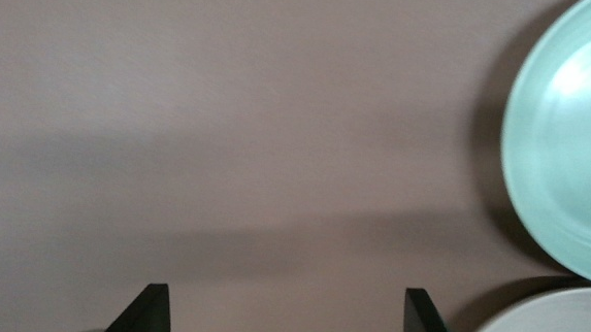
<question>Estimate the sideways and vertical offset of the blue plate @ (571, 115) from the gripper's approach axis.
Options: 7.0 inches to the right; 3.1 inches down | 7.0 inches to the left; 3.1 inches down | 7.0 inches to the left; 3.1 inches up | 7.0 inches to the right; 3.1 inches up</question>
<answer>7.0 inches to the right; 3.1 inches up</answer>
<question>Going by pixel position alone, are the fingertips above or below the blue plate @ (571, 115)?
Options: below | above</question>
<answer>below</answer>
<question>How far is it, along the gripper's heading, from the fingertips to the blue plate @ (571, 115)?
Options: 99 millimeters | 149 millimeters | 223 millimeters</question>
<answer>99 millimeters</answer>
